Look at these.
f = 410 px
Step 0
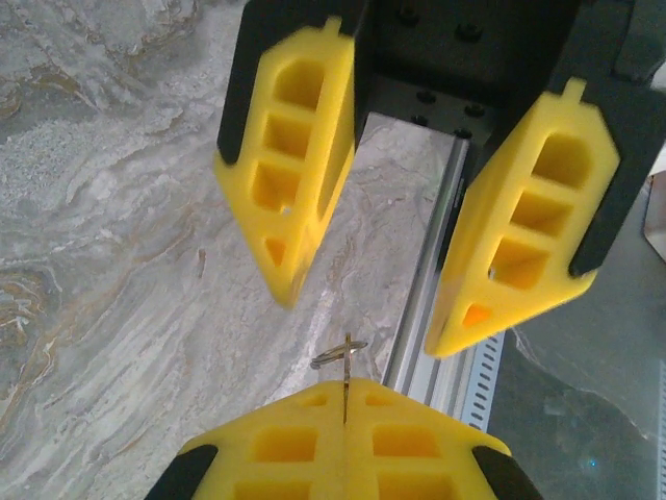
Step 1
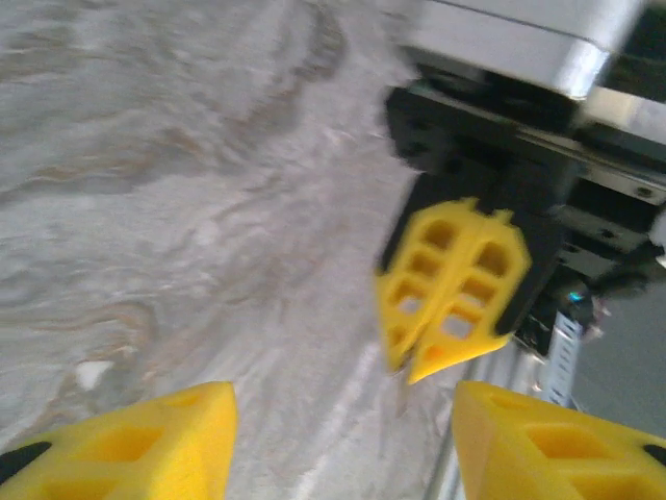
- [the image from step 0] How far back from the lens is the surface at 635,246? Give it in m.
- 0.668 metres.
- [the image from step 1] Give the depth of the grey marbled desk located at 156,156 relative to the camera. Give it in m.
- 0.346 metres.
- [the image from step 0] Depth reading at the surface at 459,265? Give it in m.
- 0.100 metres.
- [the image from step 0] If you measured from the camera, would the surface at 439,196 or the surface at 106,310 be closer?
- The surface at 106,310.
